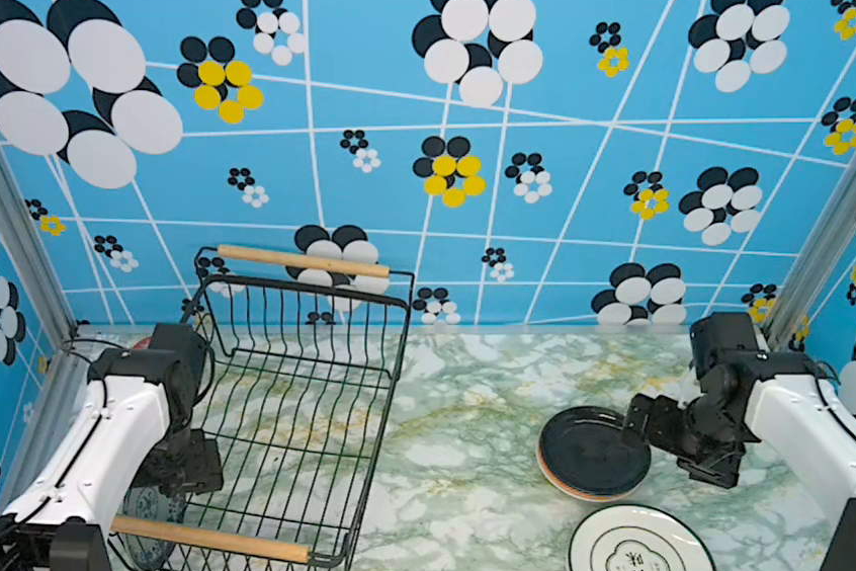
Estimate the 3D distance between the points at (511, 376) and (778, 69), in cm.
53.2
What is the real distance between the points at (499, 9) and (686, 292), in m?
0.56
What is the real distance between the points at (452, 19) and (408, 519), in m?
0.63
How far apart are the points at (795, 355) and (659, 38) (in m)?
0.45
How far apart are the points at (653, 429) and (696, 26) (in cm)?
48.8
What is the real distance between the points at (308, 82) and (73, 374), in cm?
59.1
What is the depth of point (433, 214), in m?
1.11
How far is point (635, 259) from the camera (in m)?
1.17
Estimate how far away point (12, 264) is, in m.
1.11
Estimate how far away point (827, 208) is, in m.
1.08
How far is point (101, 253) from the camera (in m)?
1.15
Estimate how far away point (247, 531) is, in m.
0.98
